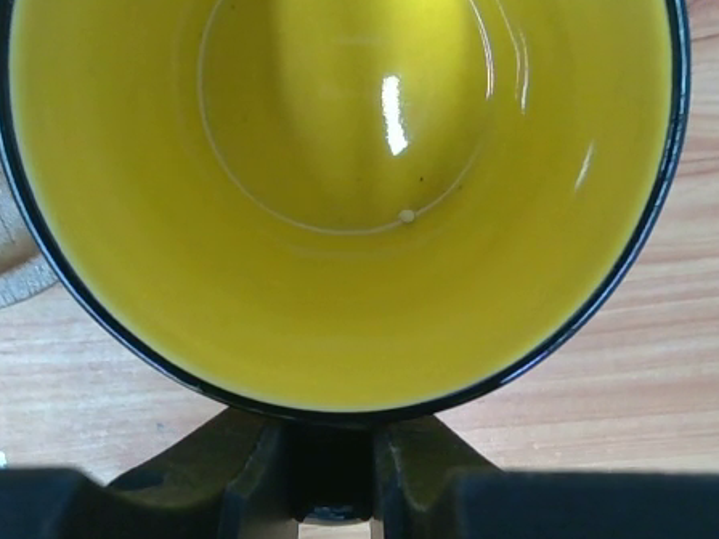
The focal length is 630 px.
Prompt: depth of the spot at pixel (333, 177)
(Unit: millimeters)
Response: Somewhere near 148 mm.

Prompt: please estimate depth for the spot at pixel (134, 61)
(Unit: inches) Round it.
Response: Depth: 4 in.

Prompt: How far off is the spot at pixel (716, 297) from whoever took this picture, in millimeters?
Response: Estimated at 194 mm.

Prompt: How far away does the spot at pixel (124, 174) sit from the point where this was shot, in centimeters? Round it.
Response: The camera is 10 cm from the spot at pixel (124, 174).

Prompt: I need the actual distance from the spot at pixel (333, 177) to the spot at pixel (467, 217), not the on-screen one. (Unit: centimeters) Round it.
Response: That's roughly 4 cm.

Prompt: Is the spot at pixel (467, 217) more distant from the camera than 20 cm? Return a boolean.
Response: False

